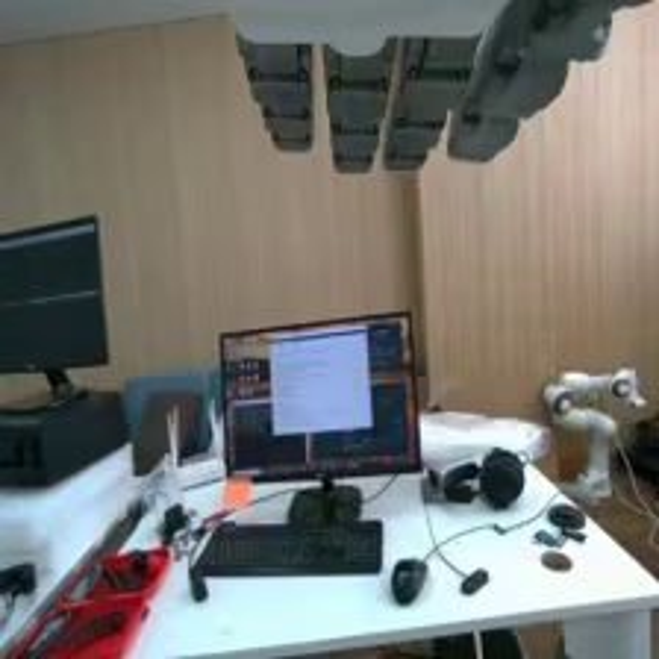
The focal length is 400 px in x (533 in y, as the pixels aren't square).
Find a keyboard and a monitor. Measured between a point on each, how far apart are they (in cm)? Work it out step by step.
Keyboard: pixel (292, 548), depth ≈ 95.4 cm
Monitor: pixel (322, 398), depth ≈ 109.9 cm
Difference across the image ≈ 25.8 cm
Depth difference = 109.9 - 95.4 = 14.5 cm
Distance = √(difference across the image² + depth difference²) = √(25.8² + 14.5²) = 29.6 cm
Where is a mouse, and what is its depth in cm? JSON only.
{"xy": [410, 581], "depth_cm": 78.9}
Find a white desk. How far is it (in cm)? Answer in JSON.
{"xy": [483, 589], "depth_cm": 78.9}
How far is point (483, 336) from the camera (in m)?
2.568
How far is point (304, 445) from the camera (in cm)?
110.1
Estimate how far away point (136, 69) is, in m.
2.645
